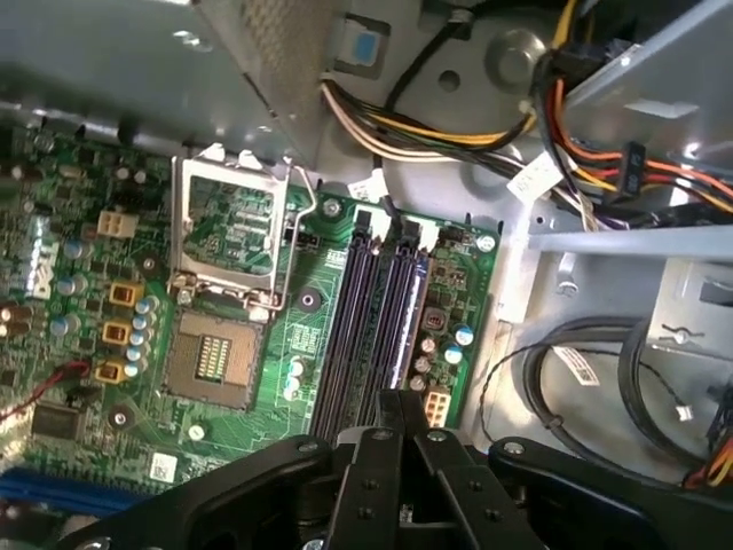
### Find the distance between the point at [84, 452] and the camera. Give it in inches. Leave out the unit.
8.4

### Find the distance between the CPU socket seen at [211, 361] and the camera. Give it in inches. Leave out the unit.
8.3

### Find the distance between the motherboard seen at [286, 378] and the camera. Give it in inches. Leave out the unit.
8.2

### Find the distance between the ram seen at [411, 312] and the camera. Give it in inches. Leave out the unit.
7.9

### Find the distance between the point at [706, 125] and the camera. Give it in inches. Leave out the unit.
6.1

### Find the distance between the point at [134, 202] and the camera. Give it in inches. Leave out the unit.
7.8

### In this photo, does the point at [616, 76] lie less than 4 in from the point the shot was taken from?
No.

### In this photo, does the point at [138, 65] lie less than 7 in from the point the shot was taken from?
Yes.

